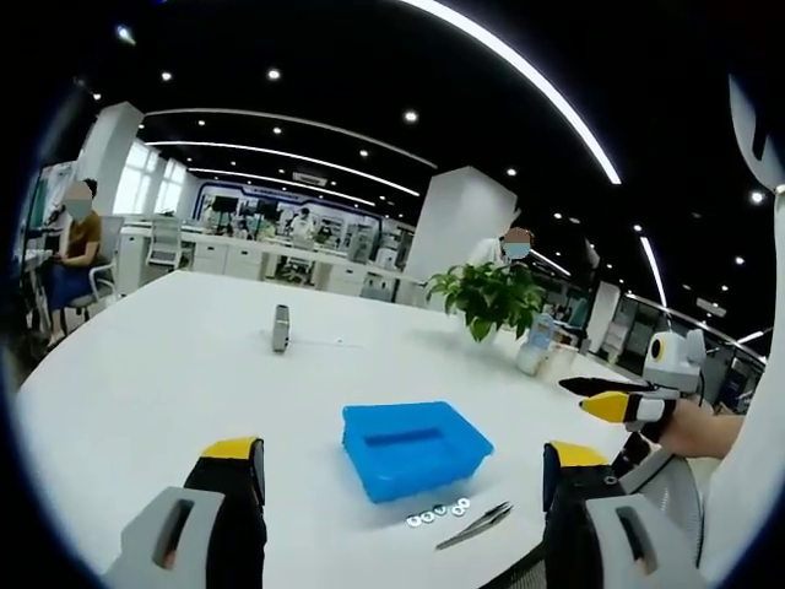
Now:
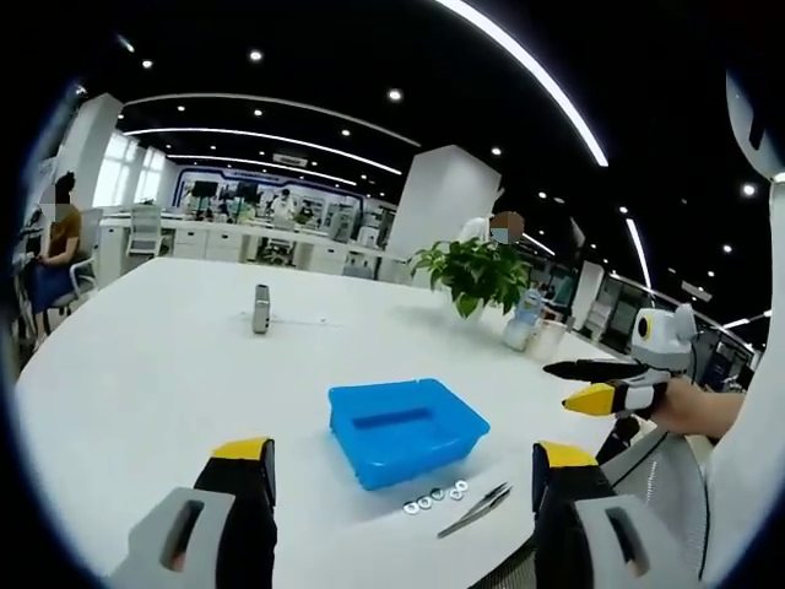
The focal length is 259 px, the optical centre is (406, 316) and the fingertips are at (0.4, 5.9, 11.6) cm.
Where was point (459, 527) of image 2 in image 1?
[459, 540]
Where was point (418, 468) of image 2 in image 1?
[423, 484]
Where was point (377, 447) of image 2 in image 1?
[386, 463]
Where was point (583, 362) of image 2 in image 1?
[597, 380]
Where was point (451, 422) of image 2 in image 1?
[458, 443]
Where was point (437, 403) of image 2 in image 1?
[445, 424]
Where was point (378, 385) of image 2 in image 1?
[390, 406]
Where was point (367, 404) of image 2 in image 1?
[379, 423]
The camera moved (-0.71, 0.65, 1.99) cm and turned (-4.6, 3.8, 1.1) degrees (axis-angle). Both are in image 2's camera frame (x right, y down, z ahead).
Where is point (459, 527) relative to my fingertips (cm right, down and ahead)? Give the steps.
Match in image 1: (459, 540)
Lens distortion: too large to triangulate
Depth by eye ≈ 18.8 cm
Right of the camera ≈ 5.2 cm
Down from the camera ≈ 20.7 cm
From the fingertips = (right, down, depth) − fingertips = (5.2, 20.7, 18.8) − (0.4, 5.9, 11.6) = (4.8, 14.8, 7.2) cm
Between the fingers? no
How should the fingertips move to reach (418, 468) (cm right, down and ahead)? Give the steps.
Match in image 1: (423, 484)
Lens distortion: too large to triangulate
Depth by eye ≈ 23.4 cm
Right of the camera ≈ 1.3 cm
Down from the camera ≈ 15.6 cm
From the fingertips = (right, down, depth) − fingertips = (1.3, 15.6, 23.4) − (0.4, 5.9, 11.6) = (0.9, 9.7, 11.8) cm
Between the fingers? no
